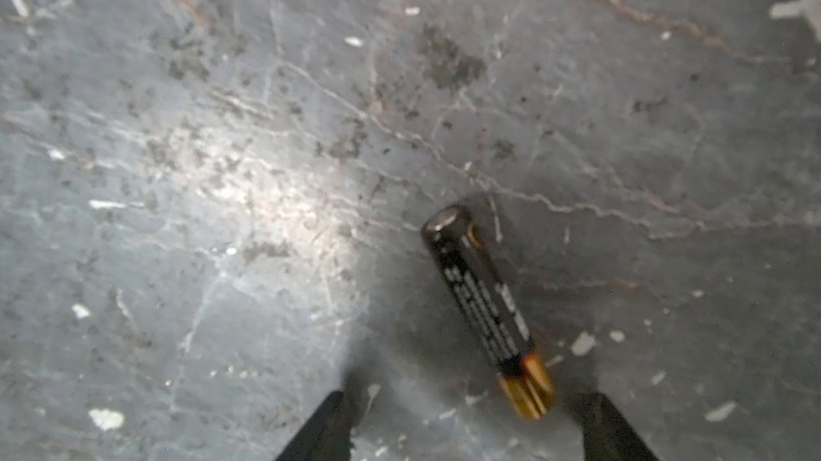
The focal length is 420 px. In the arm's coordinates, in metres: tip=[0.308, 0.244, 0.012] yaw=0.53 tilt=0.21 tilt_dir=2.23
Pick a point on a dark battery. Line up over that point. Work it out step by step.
Dark battery: at (488, 309)
Going straight down, the gripper lands at: (464, 404)
Error right in the image ~ 0.005 m
Error up in the image ~ 0.027 m
Image right, in the arm's axes = (cos(yaw), sin(yaw)) = (cos(0.53), sin(0.53)) = (0.863, 0.506)
Image up, in the arm's axes = (-sin(yaw), cos(yaw)) = (-0.506, 0.863)
Move = error right * image right + error up * image up = 0.005 * (0.863, 0.506) + 0.027 * (-0.506, 0.863) = (-0.009, 0.026) m
New position = tip + move = (0.308, 0.244) + (-0.009, 0.026) = (0.299, 0.270) m
Length of the move = sqrt((-0.009)**2 + 0.026**2) = 0.028 m
Lined up to begin with (within 0.02 m)? 0.028 >= 0.02, so no
